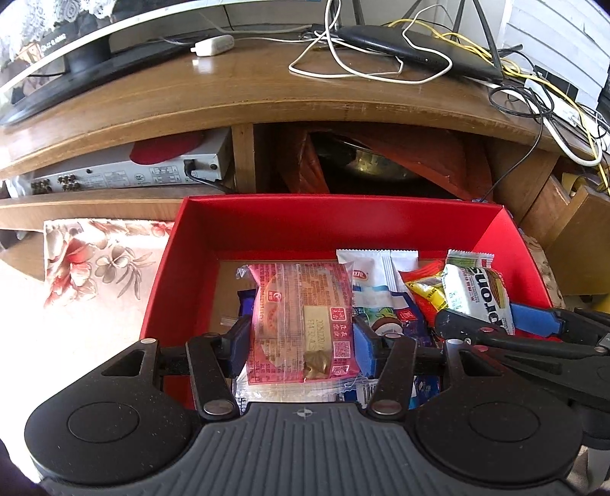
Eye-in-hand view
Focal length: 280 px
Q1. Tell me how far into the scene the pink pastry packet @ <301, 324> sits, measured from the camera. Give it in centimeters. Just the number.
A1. 13.6

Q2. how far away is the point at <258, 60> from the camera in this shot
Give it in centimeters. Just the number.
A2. 26.6

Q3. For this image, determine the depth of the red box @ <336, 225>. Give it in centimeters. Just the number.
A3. 23.0

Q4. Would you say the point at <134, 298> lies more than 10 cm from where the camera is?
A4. Yep

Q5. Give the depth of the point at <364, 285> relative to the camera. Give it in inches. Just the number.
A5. 8.1

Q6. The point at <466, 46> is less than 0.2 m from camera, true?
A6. Nope

